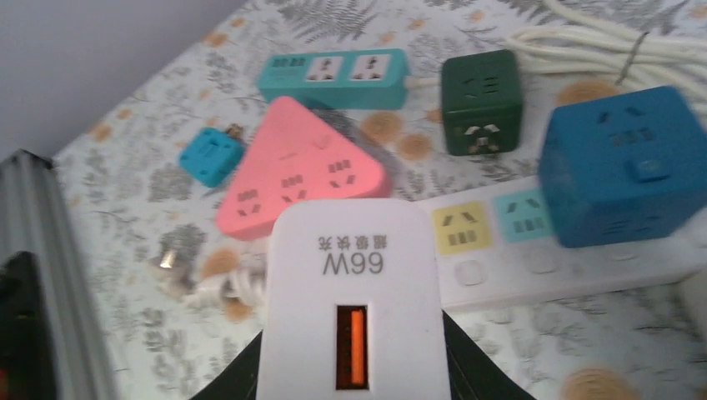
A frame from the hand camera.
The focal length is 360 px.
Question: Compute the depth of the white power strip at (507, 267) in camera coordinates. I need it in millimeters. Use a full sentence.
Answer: The white power strip at (507, 267) appears at a camera distance of 217 mm.

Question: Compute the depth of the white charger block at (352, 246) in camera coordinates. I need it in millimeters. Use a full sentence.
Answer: The white charger block at (352, 246) appears at a camera distance of 61 mm.

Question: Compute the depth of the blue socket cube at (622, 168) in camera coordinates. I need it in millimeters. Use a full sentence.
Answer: The blue socket cube at (622, 168) appears at a camera distance of 163 mm.

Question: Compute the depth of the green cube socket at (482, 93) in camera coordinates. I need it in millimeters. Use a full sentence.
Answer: The green cube socket at (482, 93) appears at a camera distance of 250 mm.

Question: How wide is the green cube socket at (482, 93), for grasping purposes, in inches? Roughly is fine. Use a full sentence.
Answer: The span of the green cube socket at (482, 93) from edge to edge is 2 in.

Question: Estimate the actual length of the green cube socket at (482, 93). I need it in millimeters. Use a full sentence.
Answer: Physically, the green cube socket at (482, 93) is about 75 mm in length.

